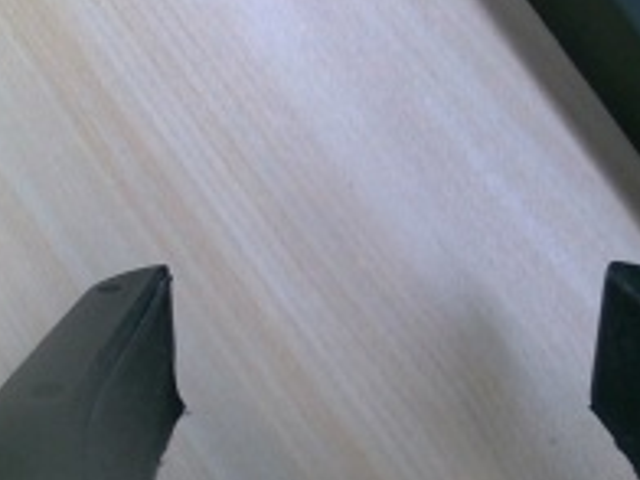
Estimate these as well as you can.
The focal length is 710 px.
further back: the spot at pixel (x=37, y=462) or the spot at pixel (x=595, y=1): The spot at pixel (x=595, y=1).
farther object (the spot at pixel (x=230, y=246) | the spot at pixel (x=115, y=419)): The spot at pixel (x=230, y=246).
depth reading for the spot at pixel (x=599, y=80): 141 mm.
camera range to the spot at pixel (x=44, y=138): 151 mm.
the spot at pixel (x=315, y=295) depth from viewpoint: 146 mm.
